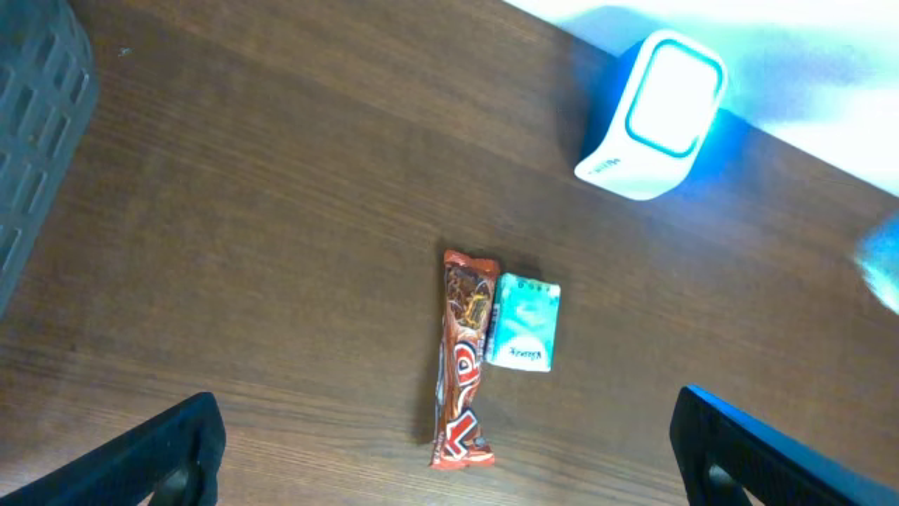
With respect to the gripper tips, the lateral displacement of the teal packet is 0.062 m right.
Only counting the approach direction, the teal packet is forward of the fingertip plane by 0.251 m.
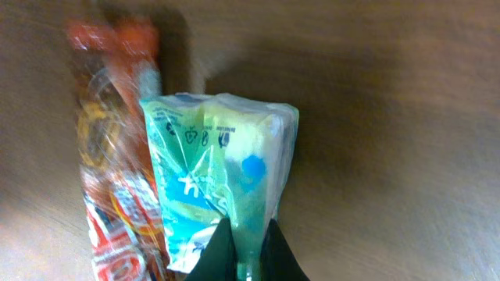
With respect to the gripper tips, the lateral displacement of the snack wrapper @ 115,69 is 0.053 m left.
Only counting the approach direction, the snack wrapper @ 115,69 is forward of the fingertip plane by 0.032 m.
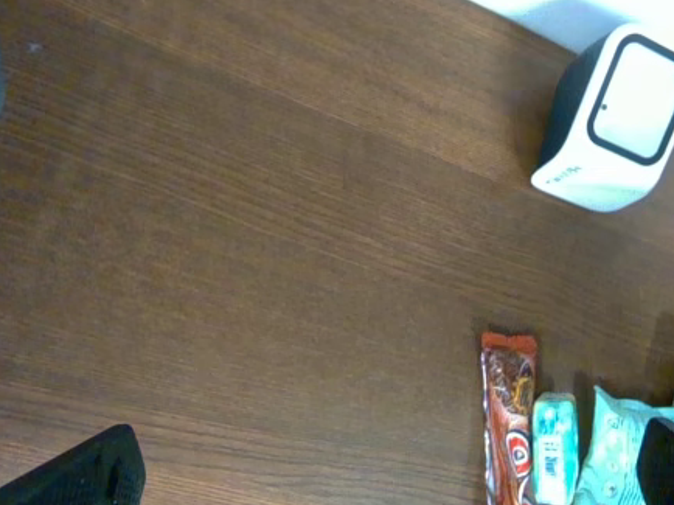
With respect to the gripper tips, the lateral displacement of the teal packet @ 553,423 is 0.122 m right.
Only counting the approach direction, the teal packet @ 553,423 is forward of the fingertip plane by 0.225 m.
